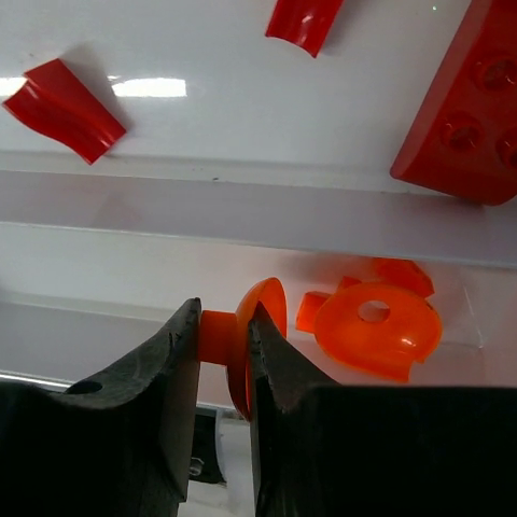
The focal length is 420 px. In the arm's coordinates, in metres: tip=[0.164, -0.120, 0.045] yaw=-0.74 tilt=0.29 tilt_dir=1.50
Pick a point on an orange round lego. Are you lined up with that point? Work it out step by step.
Orange round lego: at (238, 343)
Going straight down, the gripper lands at: (223, 308)
Gap right in the image ≈ 0.010 m
Gap up in the image ≈ 0.007 m (measured parallel to the ground, though from here the point appears below the landing spot)
Image right, in the arm's axes = (cos(yaw), sin(yaw)) = (cos(-0.74), sin(-0.74)) = (0.738, -0.674)
Image up, in the arm's axes = (-sin(yaw), cos(yaw)) = (0.674, 0.738)
Move = gap right × image right + gap up × image up = 0.010 × (0.738, -0.674) + 0.007 × (0.674, 0.738) = (0.012, -0.002) m
New position = tip + move = (0.164, -0.120) + (0.012, -0.002) = (0.176, -0.122) m
Length of the move = √(0.012² + (-0.002)²) = 0.012 m
Lined up (within 0.02 m)? 0.012 < 0.02, so yes
